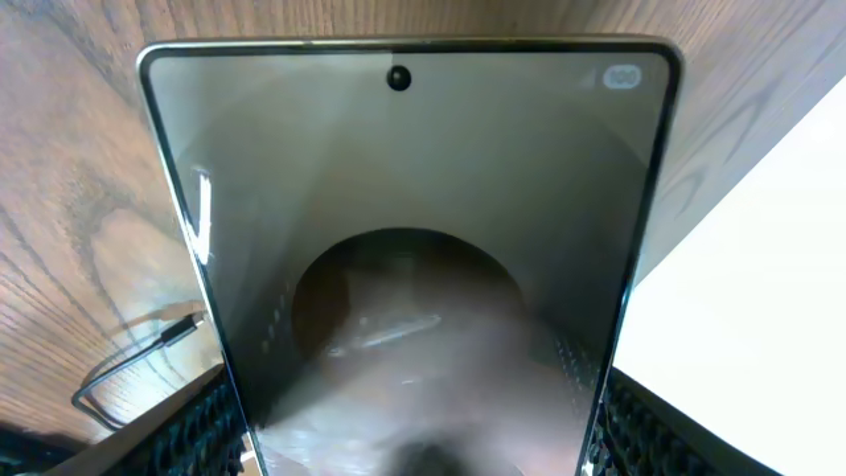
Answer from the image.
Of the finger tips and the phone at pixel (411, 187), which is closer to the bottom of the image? the finger tips
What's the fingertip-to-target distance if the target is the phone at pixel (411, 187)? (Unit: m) 0.05
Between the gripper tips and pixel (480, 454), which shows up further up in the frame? the gripper tips
